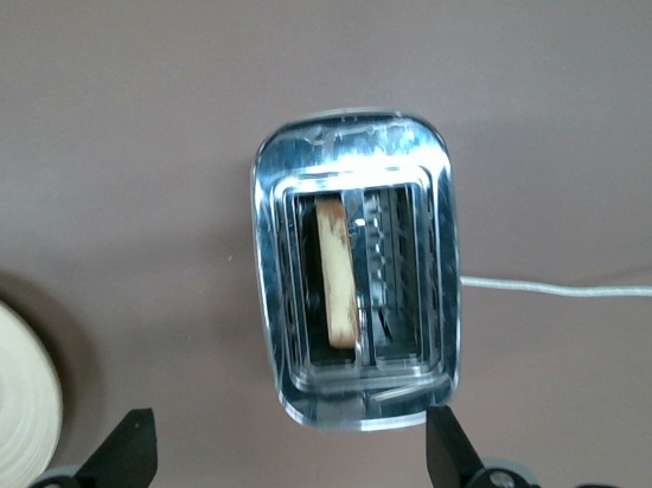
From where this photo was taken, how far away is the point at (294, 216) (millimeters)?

346 mm.

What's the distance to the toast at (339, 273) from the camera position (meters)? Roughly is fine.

0.32 m.

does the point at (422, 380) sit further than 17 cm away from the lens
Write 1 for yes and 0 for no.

1

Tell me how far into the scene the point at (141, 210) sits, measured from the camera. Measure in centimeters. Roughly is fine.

53 cm.

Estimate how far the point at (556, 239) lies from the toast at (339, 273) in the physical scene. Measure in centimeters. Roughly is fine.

33 cm.

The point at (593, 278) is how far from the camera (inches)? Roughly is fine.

21 in.

